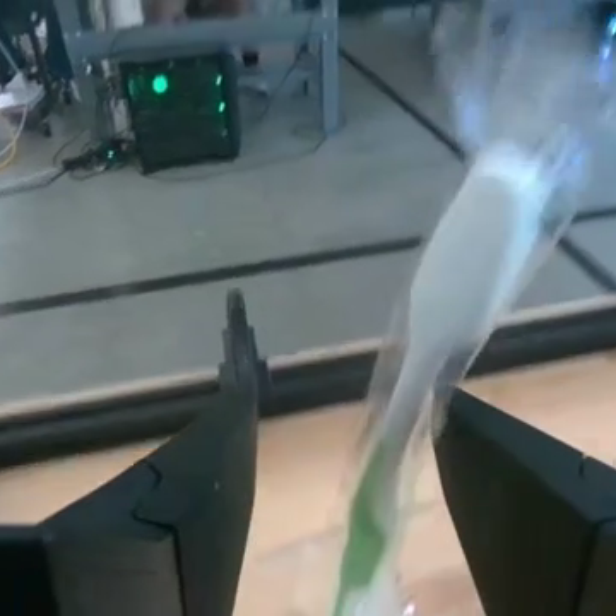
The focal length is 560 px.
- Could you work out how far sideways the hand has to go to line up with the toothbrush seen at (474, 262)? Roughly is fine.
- 2 cm right.
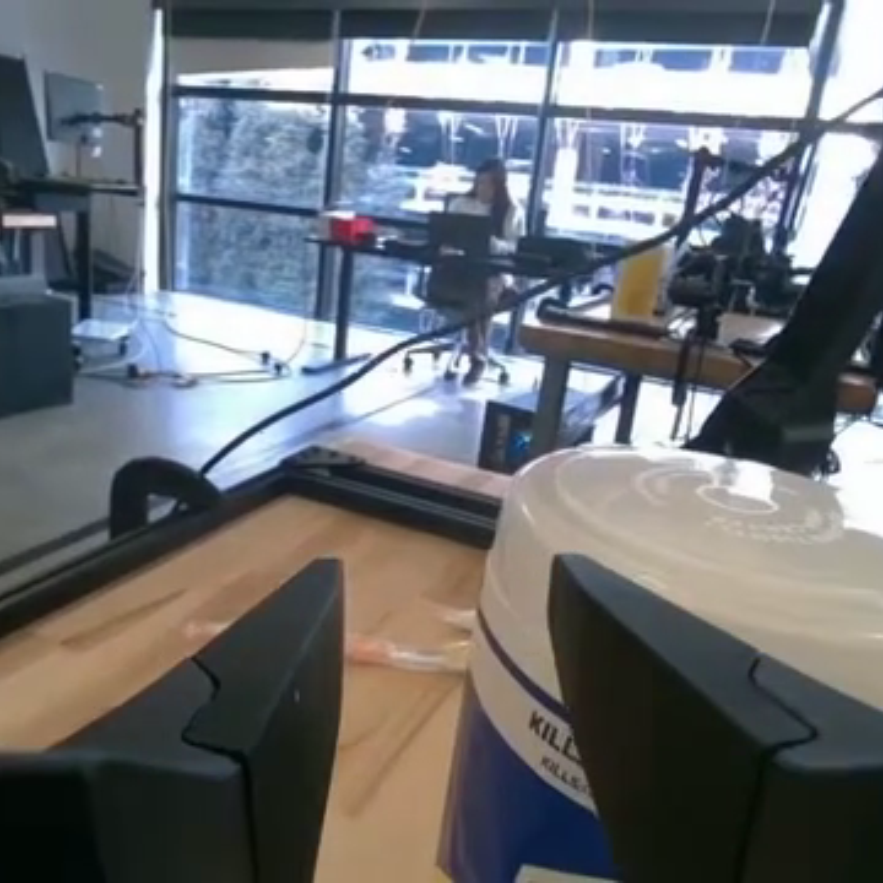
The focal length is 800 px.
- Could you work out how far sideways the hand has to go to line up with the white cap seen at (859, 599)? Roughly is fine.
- 8 cm right.
